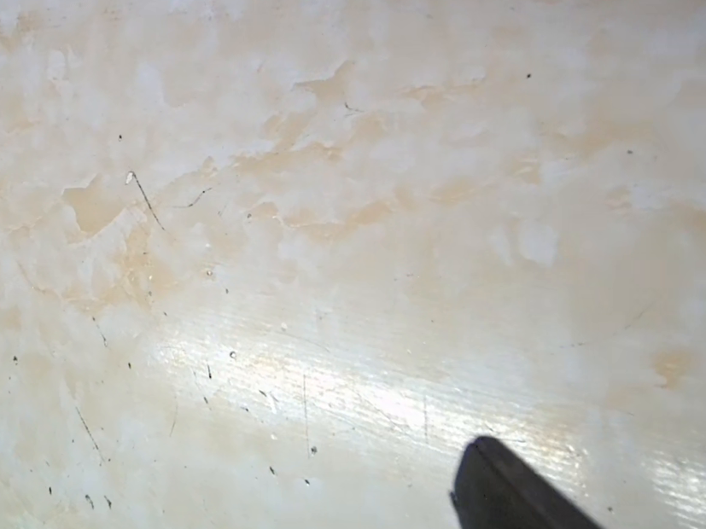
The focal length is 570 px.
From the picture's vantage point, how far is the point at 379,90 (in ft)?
0.83

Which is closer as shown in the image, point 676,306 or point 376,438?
point 676,306

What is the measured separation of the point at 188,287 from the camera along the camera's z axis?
0.29 metres

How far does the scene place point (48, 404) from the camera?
336 millimetres

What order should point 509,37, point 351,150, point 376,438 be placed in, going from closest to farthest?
point 509,37 < point 351,150 < point 376,438

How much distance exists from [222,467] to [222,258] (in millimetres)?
102

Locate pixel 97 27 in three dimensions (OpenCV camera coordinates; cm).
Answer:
(-13.5, -11.9, 27.5)

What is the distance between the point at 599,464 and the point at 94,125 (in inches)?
10.40

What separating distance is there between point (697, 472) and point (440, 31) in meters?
0.17

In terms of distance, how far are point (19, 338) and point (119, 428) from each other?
0.09 metres

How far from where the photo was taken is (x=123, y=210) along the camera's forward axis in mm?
296

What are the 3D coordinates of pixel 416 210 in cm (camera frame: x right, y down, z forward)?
(2.4, -2.3, 26.2)

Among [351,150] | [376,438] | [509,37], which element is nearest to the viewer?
[509,37]

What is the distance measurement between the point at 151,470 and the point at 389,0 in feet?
0.85

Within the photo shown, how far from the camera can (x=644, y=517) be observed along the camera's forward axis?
0.886ft

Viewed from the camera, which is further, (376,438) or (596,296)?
(376,438)

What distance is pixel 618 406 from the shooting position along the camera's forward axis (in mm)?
263

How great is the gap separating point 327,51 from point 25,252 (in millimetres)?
215

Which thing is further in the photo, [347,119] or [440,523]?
[440,523]

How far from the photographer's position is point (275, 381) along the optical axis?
29.5 cm

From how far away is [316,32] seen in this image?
25.3cm

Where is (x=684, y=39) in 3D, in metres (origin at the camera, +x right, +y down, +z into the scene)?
(0.109, -0.075, 0.229)

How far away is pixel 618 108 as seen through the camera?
23.8cm
